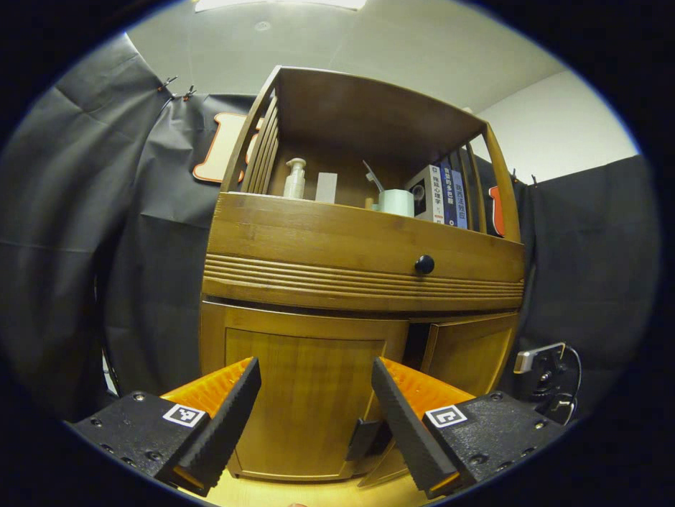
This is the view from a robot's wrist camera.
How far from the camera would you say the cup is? 45.3 centimetres
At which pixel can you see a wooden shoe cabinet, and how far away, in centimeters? (362,245), 28.1 centimetres
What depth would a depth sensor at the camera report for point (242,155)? 29.8 centimetres
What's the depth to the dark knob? 28.2 centimetres
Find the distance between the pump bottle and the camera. 48.5 centimetres
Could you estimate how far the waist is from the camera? not found
